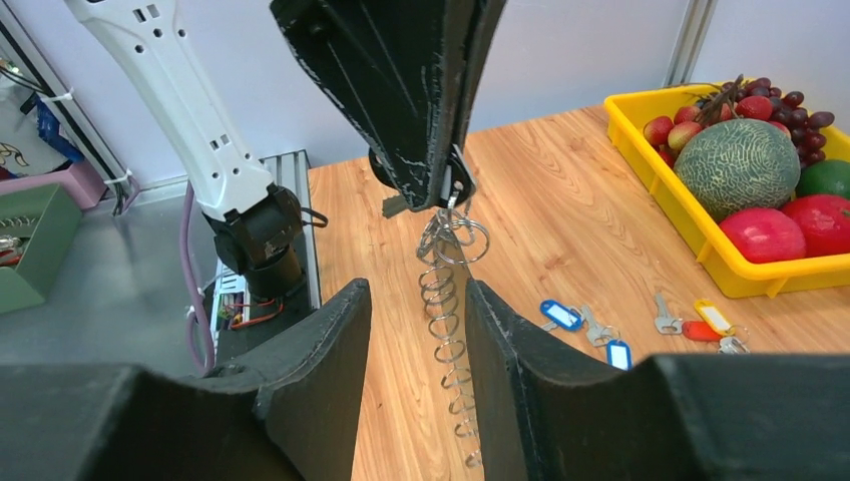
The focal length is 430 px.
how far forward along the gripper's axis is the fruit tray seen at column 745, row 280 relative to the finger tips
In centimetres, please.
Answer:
~16.4 centimetres
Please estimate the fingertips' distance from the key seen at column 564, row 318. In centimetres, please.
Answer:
~35.5 centimetres
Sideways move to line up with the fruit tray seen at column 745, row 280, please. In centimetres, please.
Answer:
right 33.5 centimetres
